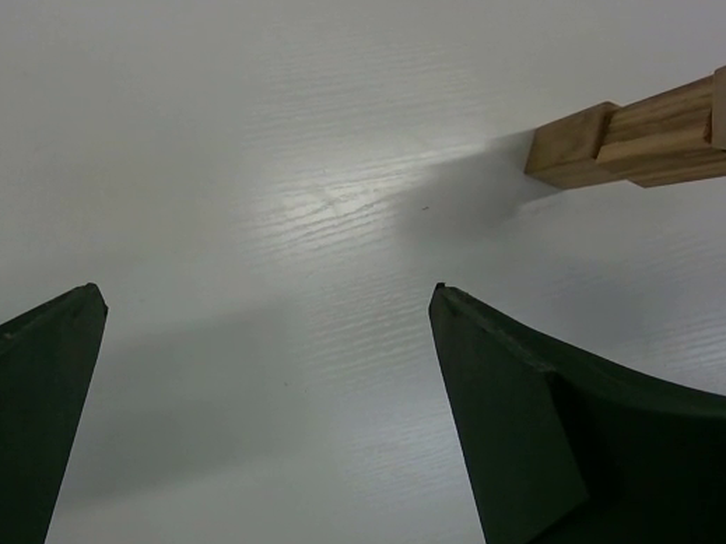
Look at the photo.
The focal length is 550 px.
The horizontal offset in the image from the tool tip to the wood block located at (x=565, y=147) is 15.2 centimetres to the right.
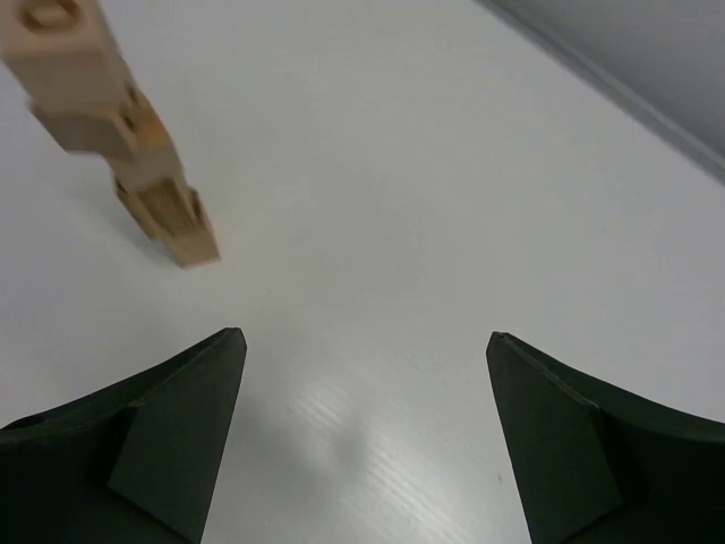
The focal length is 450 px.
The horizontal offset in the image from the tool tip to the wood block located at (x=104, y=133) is 10.0 centimetres to the left.
